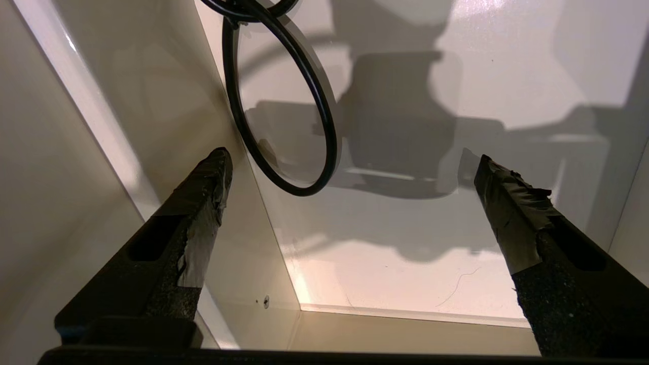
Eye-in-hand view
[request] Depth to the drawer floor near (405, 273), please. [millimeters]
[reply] 203
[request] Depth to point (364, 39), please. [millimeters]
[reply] 135
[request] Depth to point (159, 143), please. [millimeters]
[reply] 121
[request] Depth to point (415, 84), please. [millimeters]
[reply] 140
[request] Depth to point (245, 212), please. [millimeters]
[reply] 176
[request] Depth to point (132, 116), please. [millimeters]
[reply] 109
